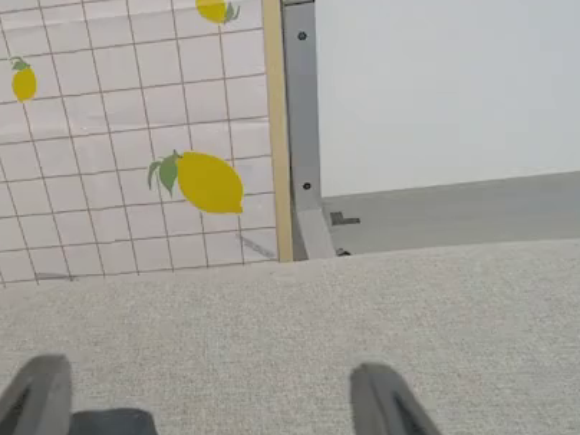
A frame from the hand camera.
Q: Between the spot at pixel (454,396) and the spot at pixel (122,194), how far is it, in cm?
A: 66.3cm.
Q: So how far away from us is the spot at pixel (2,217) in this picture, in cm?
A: 90.2cm.
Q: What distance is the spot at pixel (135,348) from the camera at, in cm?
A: 35.0cm.
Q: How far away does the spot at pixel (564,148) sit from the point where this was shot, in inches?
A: 43.0in.
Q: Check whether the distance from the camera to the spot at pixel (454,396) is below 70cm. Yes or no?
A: Yes.
